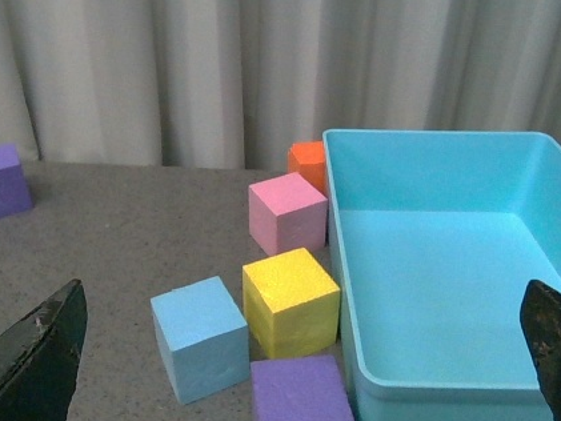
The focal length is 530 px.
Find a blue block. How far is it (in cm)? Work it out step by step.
Pixel: (200, 325)
Opposite edges: (185, 287), (221, 389)
Apparent span = √((221 − 185)² + (389 − 287)²) = 108 px
Real span ≈ 8.3 cm
Depth = focal length × real span / apparent span = 530 × 8.3 / 108 = 40.7 cm
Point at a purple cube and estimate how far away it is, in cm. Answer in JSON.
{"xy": [300, 408], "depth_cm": 33.1}
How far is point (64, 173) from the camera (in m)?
0.695
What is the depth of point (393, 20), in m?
0.645
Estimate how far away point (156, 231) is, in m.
0.589
